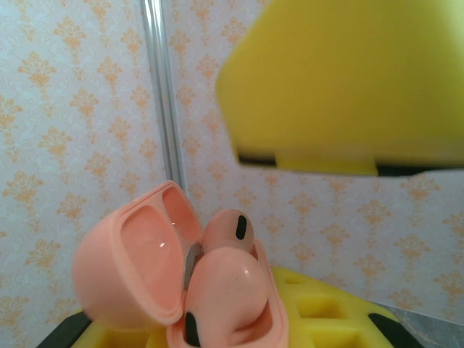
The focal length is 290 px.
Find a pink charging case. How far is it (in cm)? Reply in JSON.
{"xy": [129, 277], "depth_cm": 4.6}
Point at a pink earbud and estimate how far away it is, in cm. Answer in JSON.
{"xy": [228, 293], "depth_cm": 5.5}
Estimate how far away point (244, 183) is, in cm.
68.3
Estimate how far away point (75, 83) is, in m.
0.525
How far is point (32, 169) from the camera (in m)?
0.475
